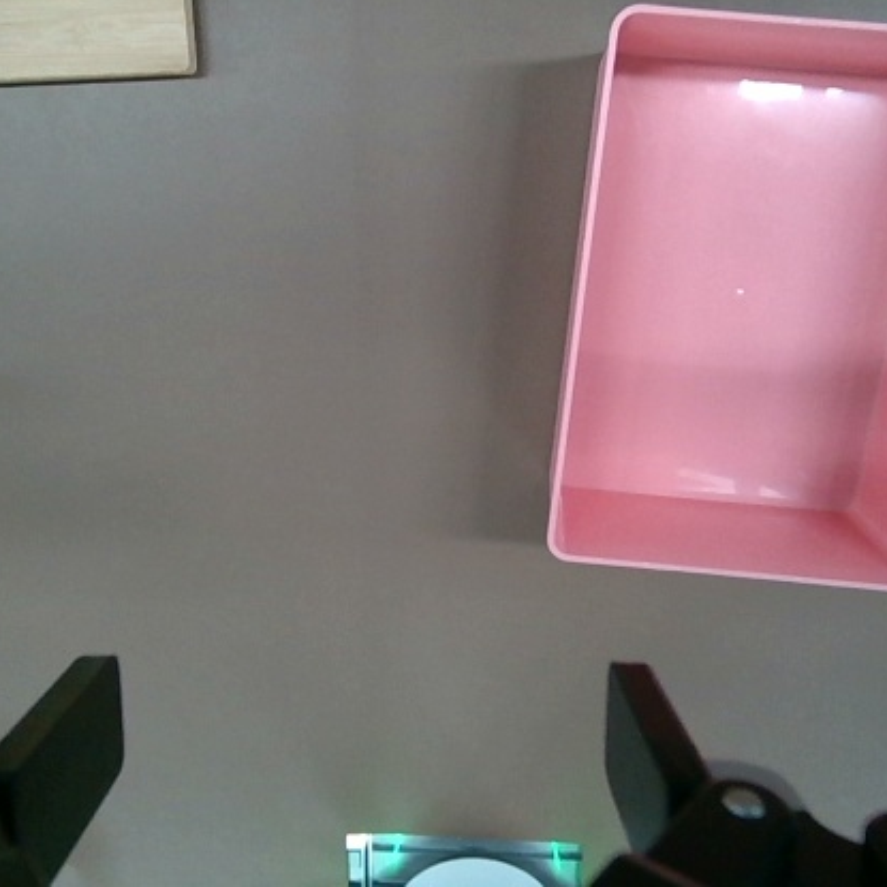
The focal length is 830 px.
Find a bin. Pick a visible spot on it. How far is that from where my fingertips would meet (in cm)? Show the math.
Where the fingertips would meet: pixel (371, 678), depth ≈ 16.4 cm
Bin: pixel (800, 302), depth ≈ 56.5 cm
Ahead = object depth - fingertip depth = 56.5 - 16.4 = 40.1 cm
Right of the fingertips ≈ 26.7 cm
Down from the fingertips ≈ -11.1 cm
Straight-line distance = √(ahead² + right² + down²) = √(40.1² + 26.7² + (-11.1)²) = 49.4 cm
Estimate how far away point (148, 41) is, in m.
0.536
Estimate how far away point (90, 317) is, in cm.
59.6
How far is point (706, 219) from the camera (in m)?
0.555
